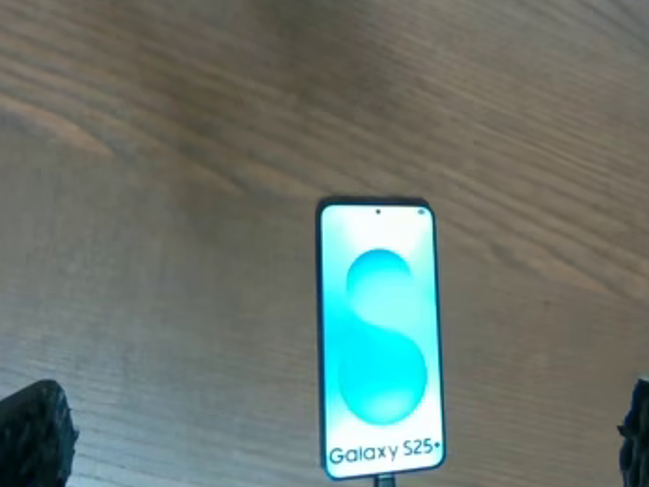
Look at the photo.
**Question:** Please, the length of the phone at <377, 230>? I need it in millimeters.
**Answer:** 159 mm.

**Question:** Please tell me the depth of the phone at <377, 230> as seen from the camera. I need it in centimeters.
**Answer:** 36.7 cm.

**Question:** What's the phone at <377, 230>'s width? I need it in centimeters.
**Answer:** 7.4 cm.

